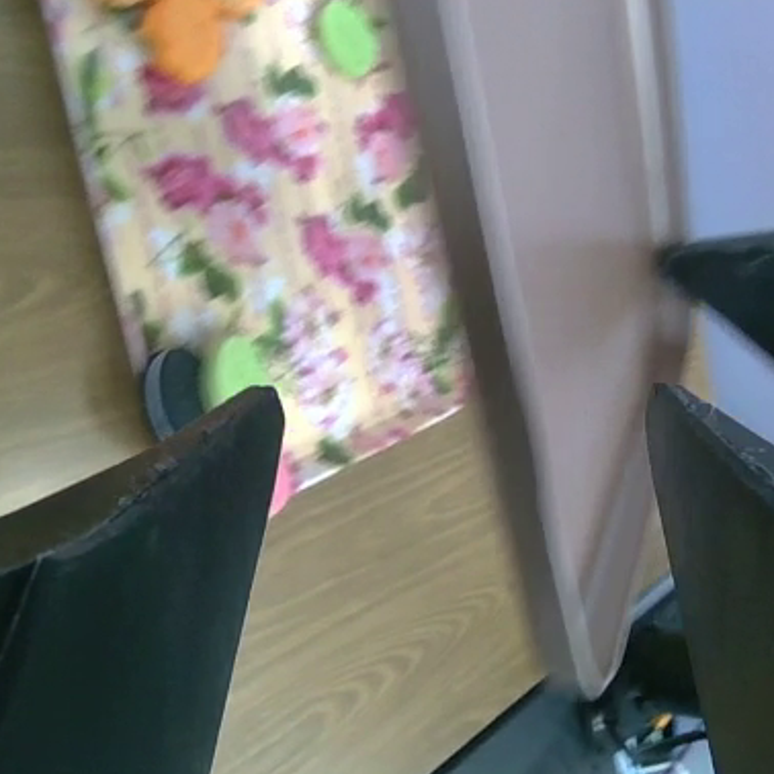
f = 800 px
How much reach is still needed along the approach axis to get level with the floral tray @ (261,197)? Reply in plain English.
228 mm or so.
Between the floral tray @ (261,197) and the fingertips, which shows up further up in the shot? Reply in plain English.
The floral tray @ (261,197) is further up in the shot.
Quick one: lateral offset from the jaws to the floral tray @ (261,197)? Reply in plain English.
Roughly 106 mm to the left for the floral tray @ (261,197).
